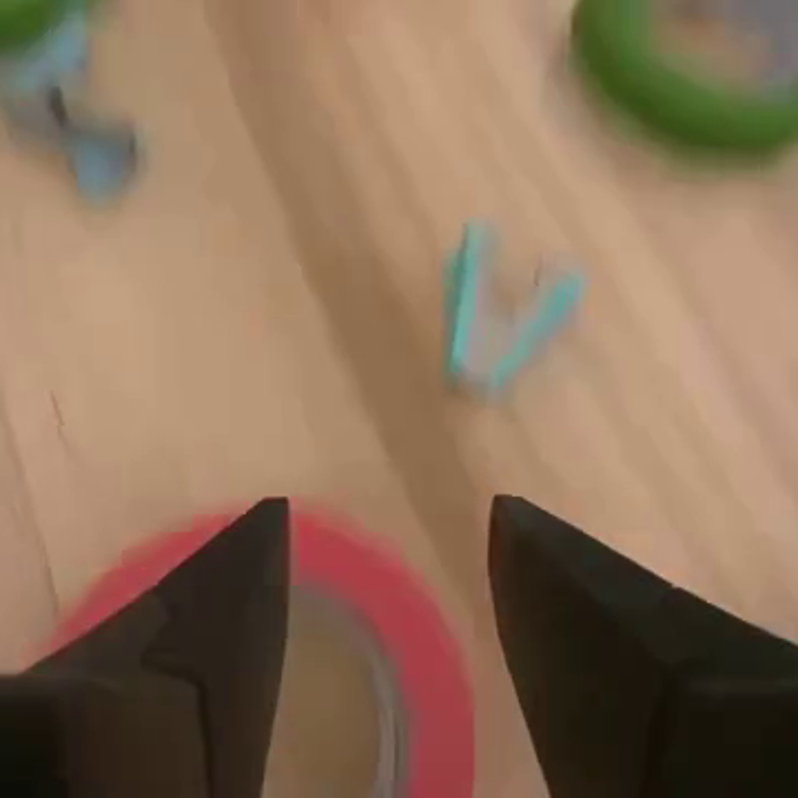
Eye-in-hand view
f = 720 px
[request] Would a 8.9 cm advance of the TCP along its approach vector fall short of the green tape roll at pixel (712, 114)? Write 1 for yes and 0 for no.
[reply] 1
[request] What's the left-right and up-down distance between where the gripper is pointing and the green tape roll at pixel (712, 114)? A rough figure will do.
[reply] Getting the TCP in line with the green tape roll at pixel (712, 114) takes 15 cm right and 6 cm up.
